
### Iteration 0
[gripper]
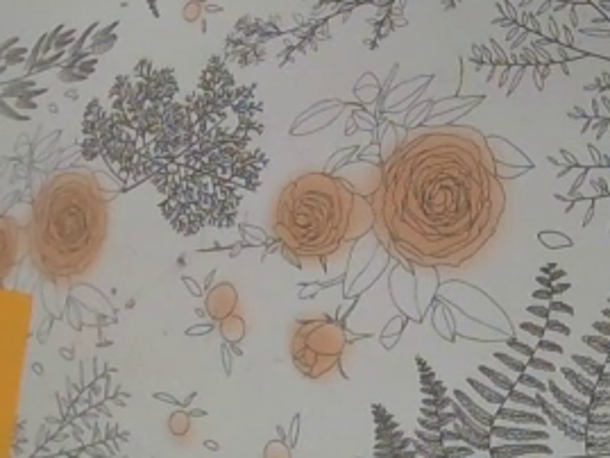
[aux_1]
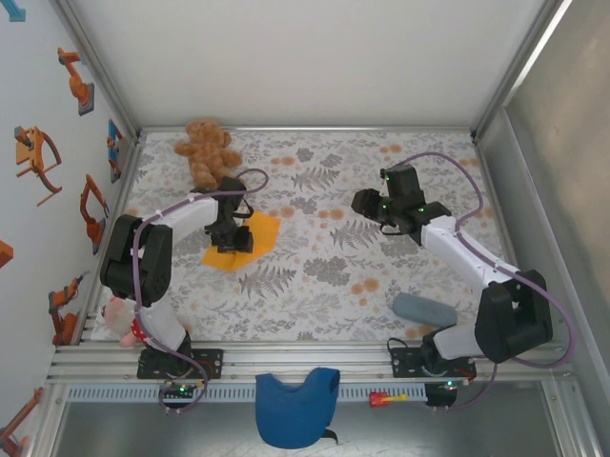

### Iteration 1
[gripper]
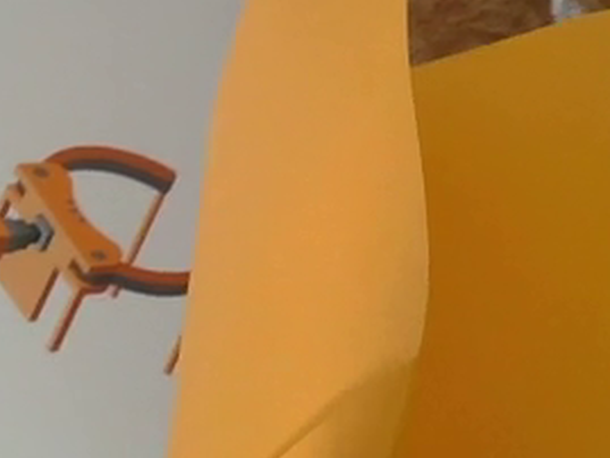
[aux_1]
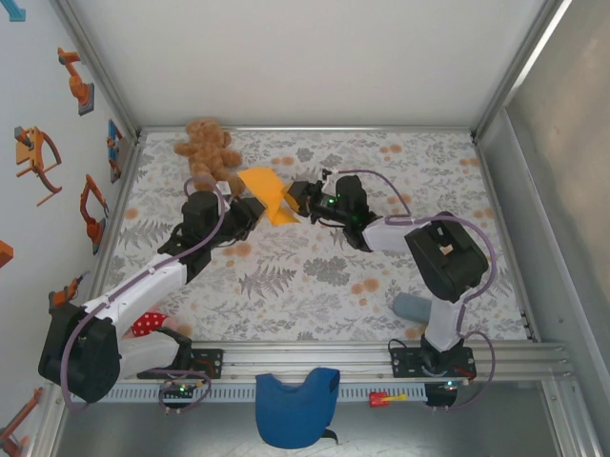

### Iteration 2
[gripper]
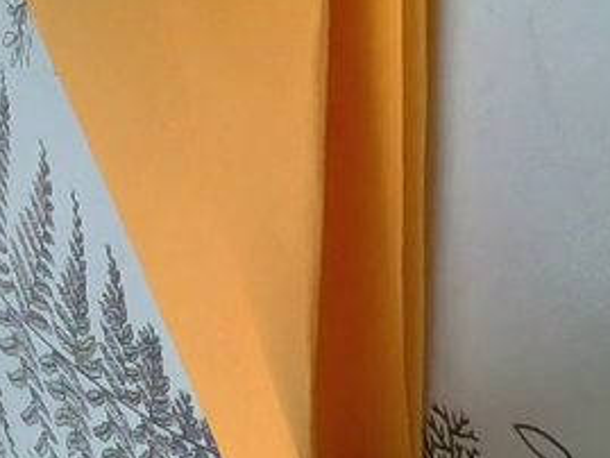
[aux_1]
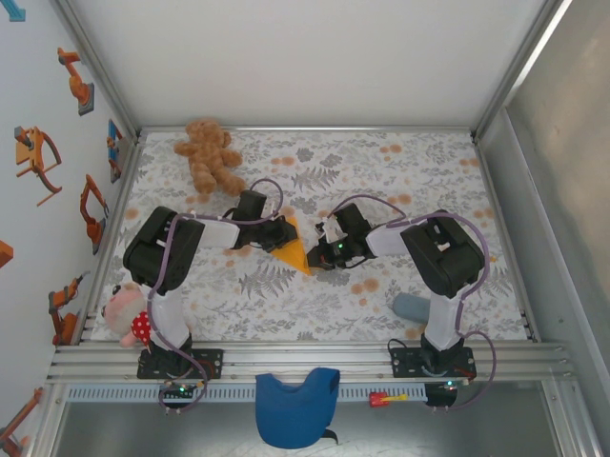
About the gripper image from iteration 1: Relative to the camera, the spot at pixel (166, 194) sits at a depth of 65.2 centimetres.
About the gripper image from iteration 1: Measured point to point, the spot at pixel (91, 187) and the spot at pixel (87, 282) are 6.9 centimetres apart.
